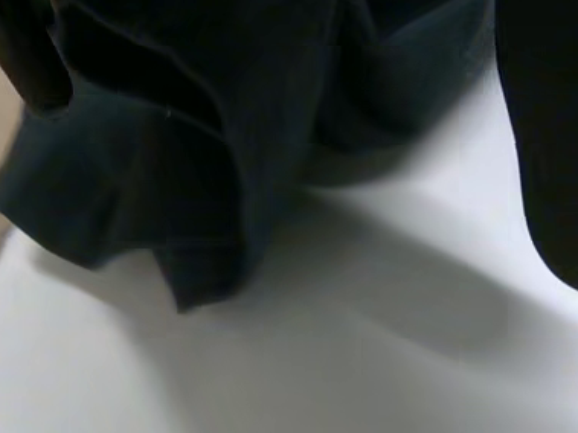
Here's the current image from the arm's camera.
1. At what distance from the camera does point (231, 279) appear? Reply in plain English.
From where the picture was taken, point (231, 279) is about 7.3 in away.
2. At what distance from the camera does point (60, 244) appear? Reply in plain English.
From where the picture was taken, point (60, 244) is about 7.9 in away.
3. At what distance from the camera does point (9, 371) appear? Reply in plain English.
From where the picture was taken, point (9, 371) is about 7.6 in away.
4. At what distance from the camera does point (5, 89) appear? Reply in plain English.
From where the picture was taken, point (5, 89) is about 10.4 in away.
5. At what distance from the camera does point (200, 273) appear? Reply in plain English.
From where the picture was taken, point (200, 273) is about 7.1 in away.
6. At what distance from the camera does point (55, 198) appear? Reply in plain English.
From where the picture was taken, point (55, 198) is about 7.7 in away.
